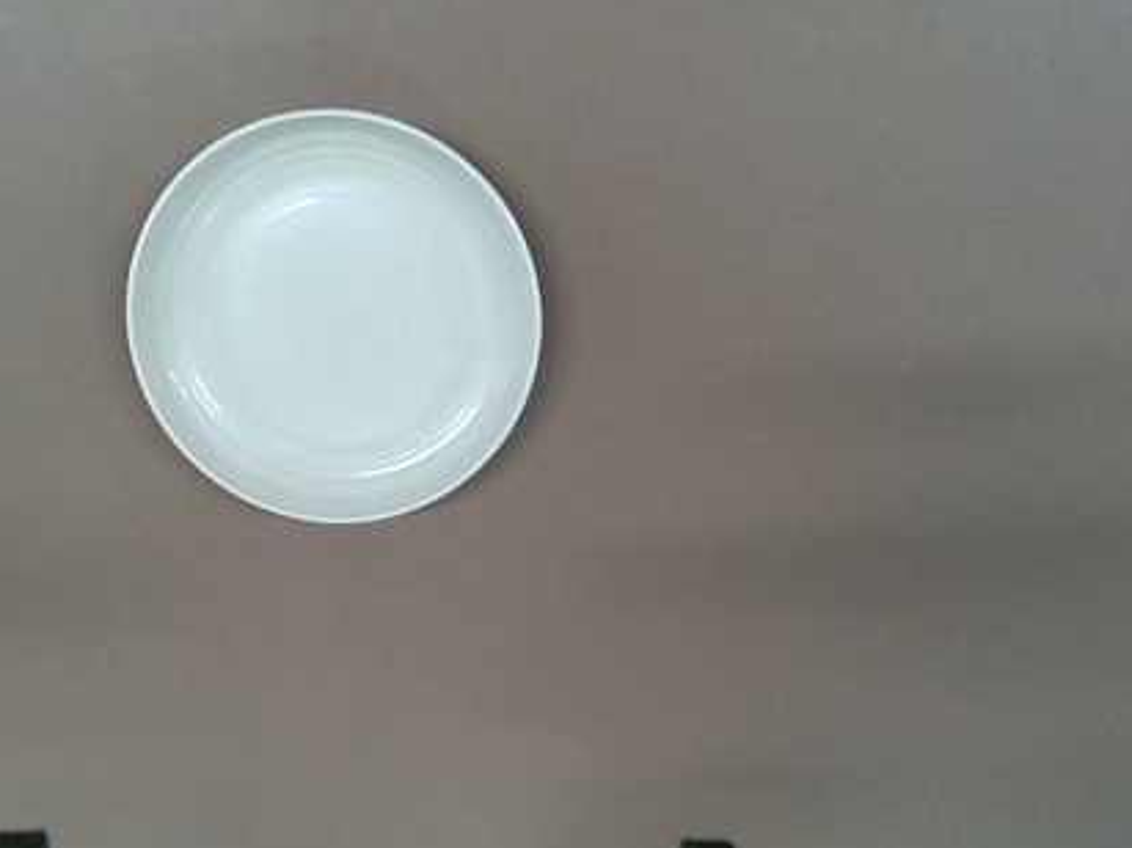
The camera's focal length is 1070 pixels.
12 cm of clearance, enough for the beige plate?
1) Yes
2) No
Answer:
2
